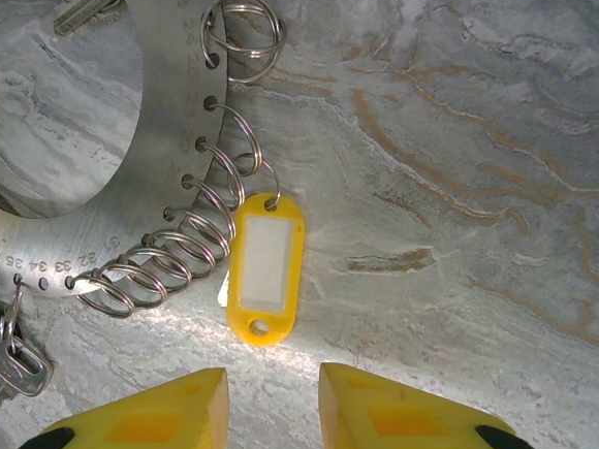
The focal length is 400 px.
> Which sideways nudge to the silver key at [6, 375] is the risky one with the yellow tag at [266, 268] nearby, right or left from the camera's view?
right
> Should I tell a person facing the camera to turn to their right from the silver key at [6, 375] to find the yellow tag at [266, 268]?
no
